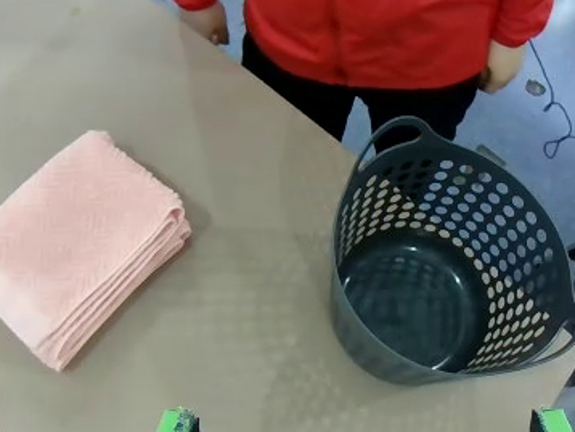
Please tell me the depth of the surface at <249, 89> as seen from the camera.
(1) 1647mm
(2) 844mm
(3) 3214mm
(2) 844mm
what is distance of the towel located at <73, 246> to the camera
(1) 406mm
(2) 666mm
(2) 666mm
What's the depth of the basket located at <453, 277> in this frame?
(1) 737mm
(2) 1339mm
(1) 737mm
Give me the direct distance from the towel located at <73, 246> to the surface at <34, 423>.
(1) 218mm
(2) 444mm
(1) 218mm
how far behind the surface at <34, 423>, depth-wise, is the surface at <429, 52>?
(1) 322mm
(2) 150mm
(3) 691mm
(2) 150mm
